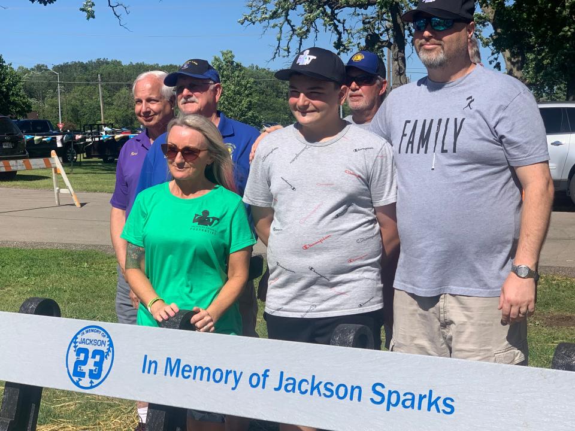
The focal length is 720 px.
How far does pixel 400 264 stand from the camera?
2906mm

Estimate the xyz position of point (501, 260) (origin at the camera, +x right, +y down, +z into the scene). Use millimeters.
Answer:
(817, 173, 2740)

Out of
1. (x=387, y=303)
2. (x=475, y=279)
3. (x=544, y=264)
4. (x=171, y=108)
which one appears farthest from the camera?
(x=544, y=264)

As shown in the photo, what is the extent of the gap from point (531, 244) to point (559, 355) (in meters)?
0.60

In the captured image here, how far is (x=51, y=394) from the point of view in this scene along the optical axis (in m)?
4.71

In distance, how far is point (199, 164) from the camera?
118 inches

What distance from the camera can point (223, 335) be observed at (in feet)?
7.84

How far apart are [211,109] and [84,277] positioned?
15.6 ft

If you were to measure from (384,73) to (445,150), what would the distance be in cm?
123

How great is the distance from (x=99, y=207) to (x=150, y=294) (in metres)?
11.2

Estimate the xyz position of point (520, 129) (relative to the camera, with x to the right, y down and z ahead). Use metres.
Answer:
(0.86, -0.32, 2.64)

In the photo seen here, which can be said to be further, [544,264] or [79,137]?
[79,137]

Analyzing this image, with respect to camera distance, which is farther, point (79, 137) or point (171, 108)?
point (79, 137)

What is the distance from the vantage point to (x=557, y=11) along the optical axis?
20.0 meters

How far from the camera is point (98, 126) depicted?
3581 cm

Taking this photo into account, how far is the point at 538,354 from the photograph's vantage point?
5.24 meters

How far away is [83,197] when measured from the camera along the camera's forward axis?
15.5m

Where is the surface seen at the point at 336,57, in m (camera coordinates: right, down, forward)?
(0.20, -0.65, 2.94)

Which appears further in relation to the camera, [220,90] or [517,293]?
[220,90]

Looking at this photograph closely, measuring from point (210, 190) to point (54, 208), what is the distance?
11432mm

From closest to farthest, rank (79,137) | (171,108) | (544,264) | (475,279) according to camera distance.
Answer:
(475,279) < (171,108) < (544,264) < (79,137)

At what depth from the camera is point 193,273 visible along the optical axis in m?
2.94

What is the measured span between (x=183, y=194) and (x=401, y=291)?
99 centimetres
